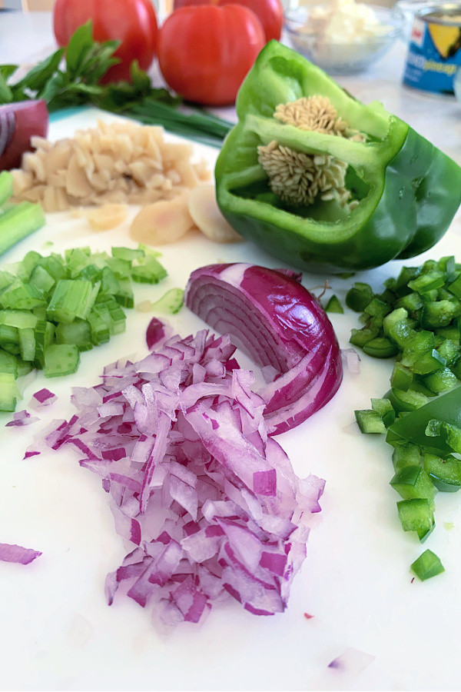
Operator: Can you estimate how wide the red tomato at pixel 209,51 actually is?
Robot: Approximately 2.9 inches.
